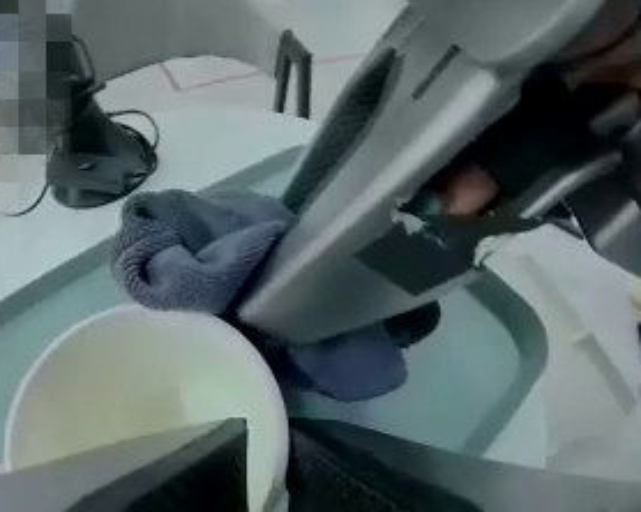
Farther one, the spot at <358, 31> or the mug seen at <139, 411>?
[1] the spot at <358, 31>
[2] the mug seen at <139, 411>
1
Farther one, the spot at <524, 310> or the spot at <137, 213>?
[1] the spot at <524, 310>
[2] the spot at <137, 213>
1
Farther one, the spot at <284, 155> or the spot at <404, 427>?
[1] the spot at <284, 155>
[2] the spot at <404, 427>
1
